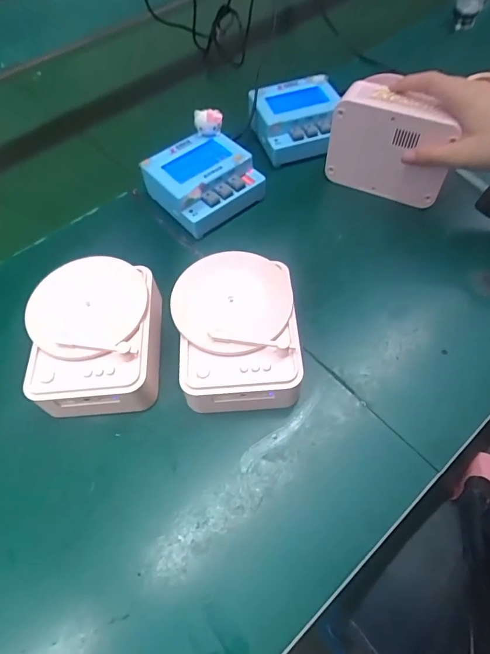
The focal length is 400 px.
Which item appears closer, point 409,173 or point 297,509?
point 297,509

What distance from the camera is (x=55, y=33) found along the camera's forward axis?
94.1 centimetres

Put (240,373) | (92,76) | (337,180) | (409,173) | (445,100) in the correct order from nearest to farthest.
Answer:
(240,373)
(445,100)
(409,173)
(337,180)
(92,76)

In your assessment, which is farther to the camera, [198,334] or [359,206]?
[359,206]

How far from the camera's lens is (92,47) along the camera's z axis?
2.330 ft

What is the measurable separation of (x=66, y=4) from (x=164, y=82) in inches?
17.68

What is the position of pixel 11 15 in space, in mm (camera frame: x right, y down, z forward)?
(-522, -698, 906)

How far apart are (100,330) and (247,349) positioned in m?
0.122

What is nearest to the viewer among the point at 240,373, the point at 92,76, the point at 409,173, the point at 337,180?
the point at 240,373

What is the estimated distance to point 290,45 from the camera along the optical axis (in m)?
0.719

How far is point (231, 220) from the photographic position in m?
0.455

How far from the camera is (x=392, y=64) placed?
0.650 m

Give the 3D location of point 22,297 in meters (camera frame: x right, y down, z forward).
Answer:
(-0.224, -0.030, 0.406)

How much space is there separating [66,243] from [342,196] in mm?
321

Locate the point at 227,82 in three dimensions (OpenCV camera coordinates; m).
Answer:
(-0.030, -0.416, 0.687)

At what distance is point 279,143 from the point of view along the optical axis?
473mm

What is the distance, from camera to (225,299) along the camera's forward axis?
1.142 ft

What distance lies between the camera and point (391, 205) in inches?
18.19

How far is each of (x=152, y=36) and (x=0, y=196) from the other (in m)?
0.464

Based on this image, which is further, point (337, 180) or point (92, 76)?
point (92, 76)

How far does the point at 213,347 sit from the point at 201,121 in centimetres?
27.0

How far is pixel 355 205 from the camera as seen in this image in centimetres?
47.8

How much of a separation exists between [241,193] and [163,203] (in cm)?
9.1
